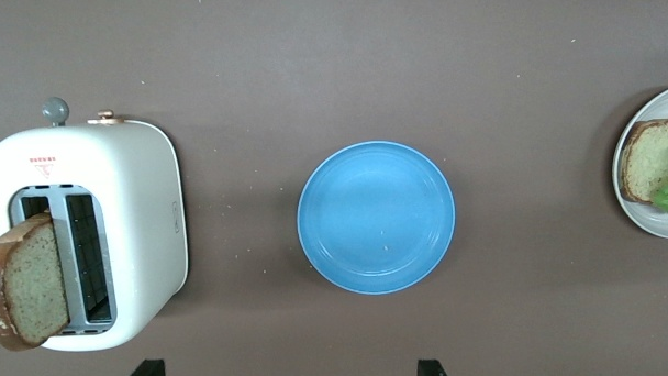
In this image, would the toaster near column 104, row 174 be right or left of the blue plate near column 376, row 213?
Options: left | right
left

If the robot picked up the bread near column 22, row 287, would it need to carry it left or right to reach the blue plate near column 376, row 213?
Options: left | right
right

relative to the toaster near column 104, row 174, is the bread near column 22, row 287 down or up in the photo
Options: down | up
down

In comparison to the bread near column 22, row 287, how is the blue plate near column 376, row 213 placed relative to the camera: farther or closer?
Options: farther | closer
farther

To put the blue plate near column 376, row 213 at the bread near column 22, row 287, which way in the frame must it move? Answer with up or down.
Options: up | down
down

